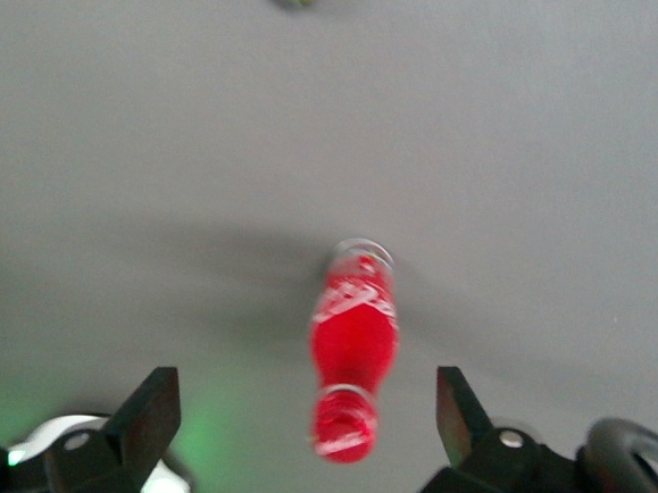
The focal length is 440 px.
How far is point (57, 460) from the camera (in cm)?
9.0
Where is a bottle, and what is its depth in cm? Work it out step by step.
Position in the image: (354, 327)
Endpoints: (311, 351), (396, 351)
Size in pixels = 396 - 311 = 85 px
Actual size ≈ 4.6 cm
Distance = focal length · actual size / size in pixels = 440 · 4.6 / 85 = 23.8 cm
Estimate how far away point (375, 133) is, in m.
0.330
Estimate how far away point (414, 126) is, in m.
0.326
